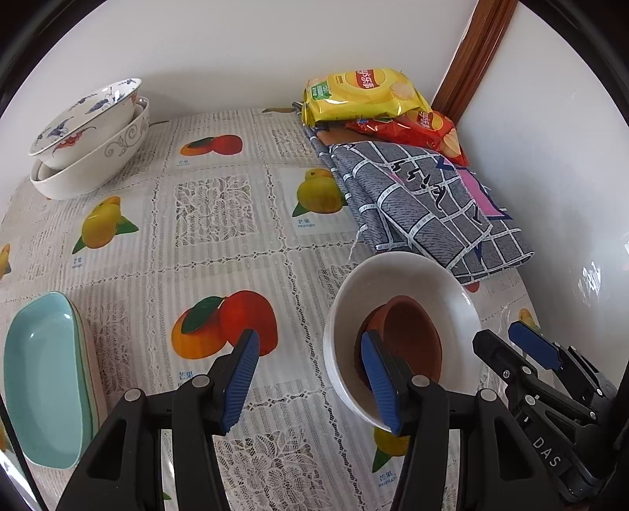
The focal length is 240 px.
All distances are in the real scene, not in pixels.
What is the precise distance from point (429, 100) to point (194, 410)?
65.6 centimetres

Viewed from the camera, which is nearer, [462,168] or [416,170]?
[416,170]

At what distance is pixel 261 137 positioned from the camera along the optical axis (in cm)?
29.0

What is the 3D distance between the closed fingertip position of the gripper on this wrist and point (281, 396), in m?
0.062

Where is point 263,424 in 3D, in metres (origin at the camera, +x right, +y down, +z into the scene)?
(-0.032, 0.105, 0.144)

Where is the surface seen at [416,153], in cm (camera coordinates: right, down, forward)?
(13.4, -15.2, 25.6)

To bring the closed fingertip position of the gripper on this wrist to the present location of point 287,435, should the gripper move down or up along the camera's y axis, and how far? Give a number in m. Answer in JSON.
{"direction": "down", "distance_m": 0.079}

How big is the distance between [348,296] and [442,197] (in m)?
0.209

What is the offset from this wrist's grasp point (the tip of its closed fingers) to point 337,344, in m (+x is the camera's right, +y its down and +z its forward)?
(0.016, 0.008, 0.009)

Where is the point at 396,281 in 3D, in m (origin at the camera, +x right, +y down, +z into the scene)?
(0.062, 0.005, 0.166)

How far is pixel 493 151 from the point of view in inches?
13.93

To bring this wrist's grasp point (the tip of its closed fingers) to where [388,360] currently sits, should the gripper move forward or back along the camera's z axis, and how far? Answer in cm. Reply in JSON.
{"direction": "back", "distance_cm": 4.3}

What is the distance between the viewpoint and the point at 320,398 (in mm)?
160

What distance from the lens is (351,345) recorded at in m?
0.144

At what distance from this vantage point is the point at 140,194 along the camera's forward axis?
0.205 meters

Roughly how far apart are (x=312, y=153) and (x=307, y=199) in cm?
9.2

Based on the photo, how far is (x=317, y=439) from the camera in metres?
0.145

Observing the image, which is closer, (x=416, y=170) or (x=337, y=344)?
(x=337, y=344)

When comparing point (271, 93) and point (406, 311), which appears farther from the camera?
point (271, 93)

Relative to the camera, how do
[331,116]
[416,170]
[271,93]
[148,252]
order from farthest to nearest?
1. [271,93]
2. [331,116]
3. [416,170]
4. [148,252]

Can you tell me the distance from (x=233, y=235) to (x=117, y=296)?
0.121 meters

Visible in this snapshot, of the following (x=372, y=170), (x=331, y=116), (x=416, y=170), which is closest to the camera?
(x=372, y=170)

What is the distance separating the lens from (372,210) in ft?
0.718

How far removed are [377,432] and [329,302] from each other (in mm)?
114

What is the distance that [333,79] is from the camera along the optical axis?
27.3 centimetres

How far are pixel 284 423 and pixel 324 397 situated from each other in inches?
1.40

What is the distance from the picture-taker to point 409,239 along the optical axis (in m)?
0.190
